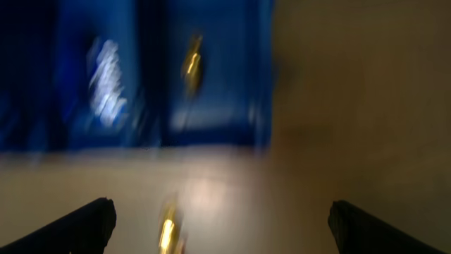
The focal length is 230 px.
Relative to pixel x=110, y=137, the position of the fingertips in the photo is lower.
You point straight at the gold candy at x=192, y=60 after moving 3.6 cm left and 2.5 cm up.
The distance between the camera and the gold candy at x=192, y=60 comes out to 23.1 cm.
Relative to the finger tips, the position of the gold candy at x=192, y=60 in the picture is higher.
